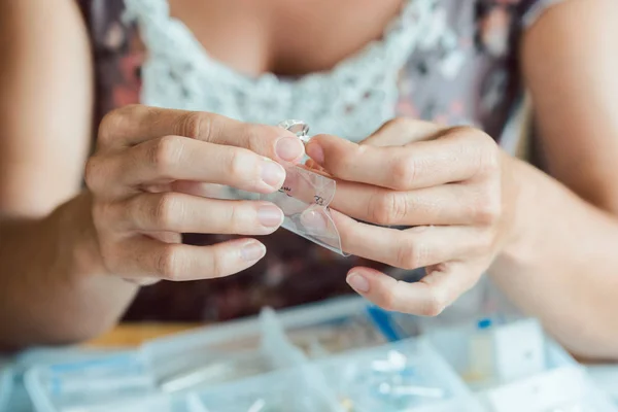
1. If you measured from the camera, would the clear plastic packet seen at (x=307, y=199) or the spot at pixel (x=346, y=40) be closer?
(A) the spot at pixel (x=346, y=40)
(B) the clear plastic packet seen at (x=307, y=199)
B
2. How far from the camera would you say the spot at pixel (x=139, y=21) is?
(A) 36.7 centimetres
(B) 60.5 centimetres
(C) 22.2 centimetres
B
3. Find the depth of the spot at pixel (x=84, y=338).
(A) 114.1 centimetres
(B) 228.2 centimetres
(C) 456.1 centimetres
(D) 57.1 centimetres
D
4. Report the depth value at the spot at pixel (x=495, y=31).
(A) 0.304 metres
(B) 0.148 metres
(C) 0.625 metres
C
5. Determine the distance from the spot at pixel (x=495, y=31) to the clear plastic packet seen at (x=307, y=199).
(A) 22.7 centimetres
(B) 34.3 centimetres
A
